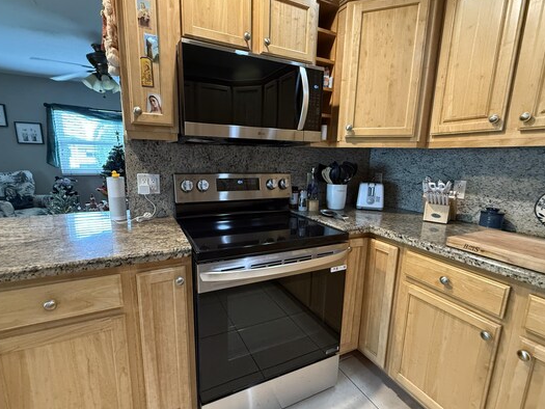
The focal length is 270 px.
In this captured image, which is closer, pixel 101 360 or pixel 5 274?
pixel 5 274

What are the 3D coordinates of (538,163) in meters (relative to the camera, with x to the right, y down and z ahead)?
(1.30, -0.20, 1.35)

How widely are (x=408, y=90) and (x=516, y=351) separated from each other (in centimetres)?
128

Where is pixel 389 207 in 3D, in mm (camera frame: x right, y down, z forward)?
(883, 23, 2062)

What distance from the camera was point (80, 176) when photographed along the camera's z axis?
501 cm

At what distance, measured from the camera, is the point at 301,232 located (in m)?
1.40

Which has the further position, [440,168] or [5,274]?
[440,168]

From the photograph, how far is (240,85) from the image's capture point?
4.31 feet

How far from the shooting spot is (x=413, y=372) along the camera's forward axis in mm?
1347

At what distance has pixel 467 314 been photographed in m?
1.11

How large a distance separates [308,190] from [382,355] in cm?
108

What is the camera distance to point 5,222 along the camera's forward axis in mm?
1338

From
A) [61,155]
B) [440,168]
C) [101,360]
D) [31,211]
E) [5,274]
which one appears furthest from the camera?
[61,155]

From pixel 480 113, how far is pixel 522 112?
159 millimetres

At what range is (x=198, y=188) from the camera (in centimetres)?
159

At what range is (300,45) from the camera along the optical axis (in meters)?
1.51

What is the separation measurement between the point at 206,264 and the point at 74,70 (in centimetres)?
497

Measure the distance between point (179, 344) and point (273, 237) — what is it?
0.61 m

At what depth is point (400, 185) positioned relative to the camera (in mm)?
2021

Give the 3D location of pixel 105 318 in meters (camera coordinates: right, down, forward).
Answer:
(-0.62, 0.42, 0.99)

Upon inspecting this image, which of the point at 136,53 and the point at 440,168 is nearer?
the point at 136,53

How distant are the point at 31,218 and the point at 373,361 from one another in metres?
2.06

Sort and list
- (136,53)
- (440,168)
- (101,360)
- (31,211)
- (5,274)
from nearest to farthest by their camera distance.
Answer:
1. (5,274)
2. (101,360)
3. (136,53)
4. (440,168)
5. (31,211)
